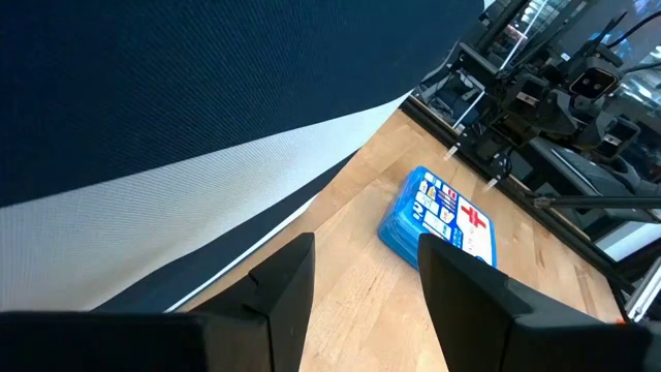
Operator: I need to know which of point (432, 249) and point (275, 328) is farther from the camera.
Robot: point (432, 249)
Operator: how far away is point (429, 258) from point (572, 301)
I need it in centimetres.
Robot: 69.9 centimetres
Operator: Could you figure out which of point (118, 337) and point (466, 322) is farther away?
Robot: point (466, 322)
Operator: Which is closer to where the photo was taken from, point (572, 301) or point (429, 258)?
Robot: point (429, 258)
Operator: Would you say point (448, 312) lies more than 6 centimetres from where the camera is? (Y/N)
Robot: Y
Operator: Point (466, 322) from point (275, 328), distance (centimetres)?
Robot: 4.3 centimetres
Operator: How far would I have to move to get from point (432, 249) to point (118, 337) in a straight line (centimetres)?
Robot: 7.7 centimetres
